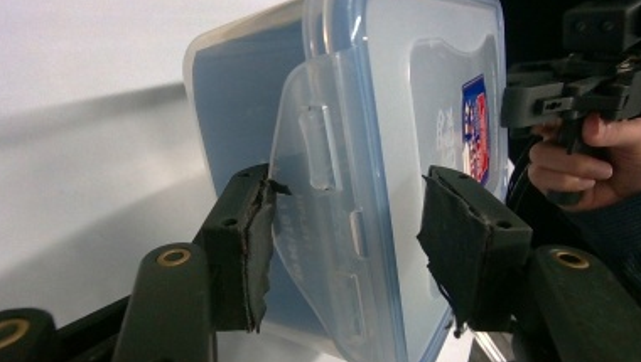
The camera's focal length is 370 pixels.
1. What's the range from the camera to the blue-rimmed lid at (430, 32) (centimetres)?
Its depth is about 13.6 centimetres.
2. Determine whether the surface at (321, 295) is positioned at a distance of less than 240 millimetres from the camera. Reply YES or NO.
YES
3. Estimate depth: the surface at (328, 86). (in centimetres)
8.8 centimetres.
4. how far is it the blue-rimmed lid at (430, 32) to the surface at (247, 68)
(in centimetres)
Looks like 7.1 centimetres.
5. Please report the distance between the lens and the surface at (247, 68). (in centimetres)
It's roughly 11.2 centimetres from the lens.
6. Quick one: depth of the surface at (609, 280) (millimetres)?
Somewhere near 62 millimetres.
